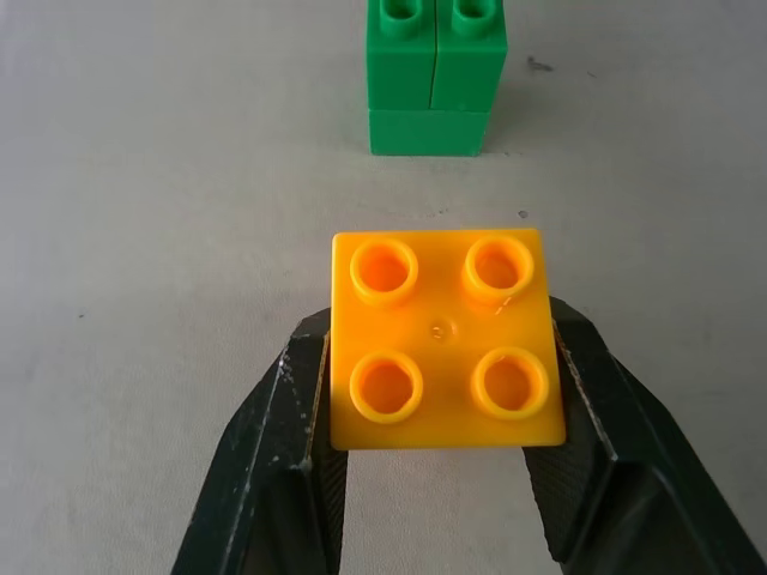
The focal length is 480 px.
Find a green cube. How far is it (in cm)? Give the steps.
Position in the image: (400, 24)
Opposite edges: (367, 55), (434, 55)
Size in pixels = 434 - 367 = 67 px
Real size ~ 1.5 cm
Distance = focal length * real size / size in pixels = 480 * 1.5 / 67 = 10.7 cm
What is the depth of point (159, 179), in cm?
13.3
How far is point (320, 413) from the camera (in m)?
0.067
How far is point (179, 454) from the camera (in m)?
0.109
